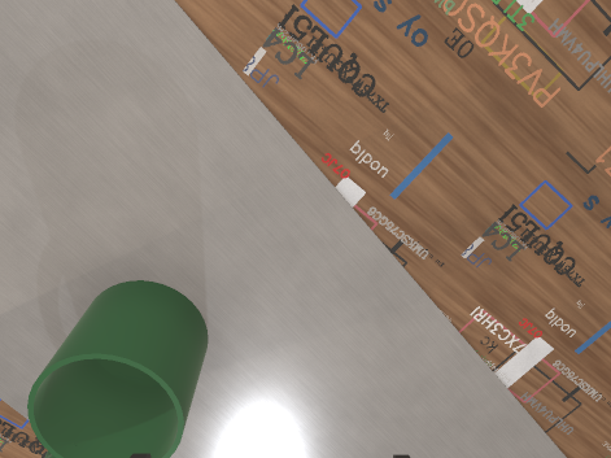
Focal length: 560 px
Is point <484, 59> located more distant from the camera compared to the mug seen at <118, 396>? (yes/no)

No

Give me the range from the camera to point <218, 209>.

About 12.9 inches

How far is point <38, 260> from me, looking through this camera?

About 13.4 inches

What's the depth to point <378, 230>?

About 13.2 inches

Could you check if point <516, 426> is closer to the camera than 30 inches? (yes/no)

Yes

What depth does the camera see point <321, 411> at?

About 15.0 inches

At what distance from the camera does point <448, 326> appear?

About 14.1 inches

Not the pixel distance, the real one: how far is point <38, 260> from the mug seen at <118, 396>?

About 3.9 inches

